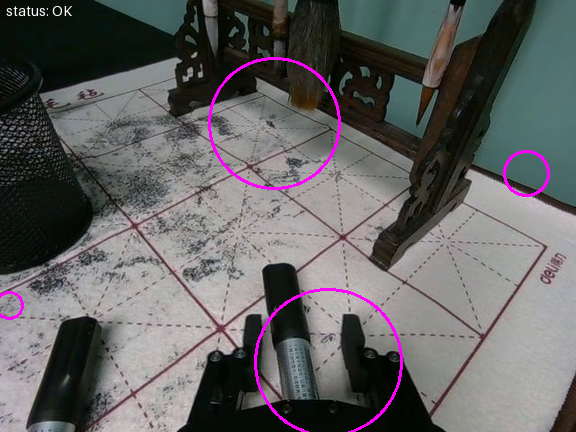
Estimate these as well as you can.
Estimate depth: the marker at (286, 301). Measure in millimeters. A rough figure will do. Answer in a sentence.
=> The marker at (286, 301) appears at a camera distance of 184 mm.
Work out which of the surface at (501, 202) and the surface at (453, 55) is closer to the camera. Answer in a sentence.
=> Looking at the surface at (501, 202) and the surface at (453, 55), the camera sits closer to the surface at (453, 55).
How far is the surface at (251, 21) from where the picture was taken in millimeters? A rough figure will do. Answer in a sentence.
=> The distance from the camera to the surface at (251, 21) is 288 mm.
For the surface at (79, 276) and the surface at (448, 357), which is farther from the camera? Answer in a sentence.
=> Comparing the surface at (448, 357) and the surface at (79, 276), the more distant object is the surface at (79, 276).
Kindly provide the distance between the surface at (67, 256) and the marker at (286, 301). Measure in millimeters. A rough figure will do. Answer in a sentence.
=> Measured in 3D, the distance from the surface at (67, 256) to the marker at (286, 301) is 145 mm.
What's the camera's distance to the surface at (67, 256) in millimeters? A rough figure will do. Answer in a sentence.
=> The surface at (67, 256) has a depth from the camera of 222 mm.
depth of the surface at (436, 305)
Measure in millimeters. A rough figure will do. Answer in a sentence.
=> The surface at (436, 305) lies at roughly 207 mm from the camera.
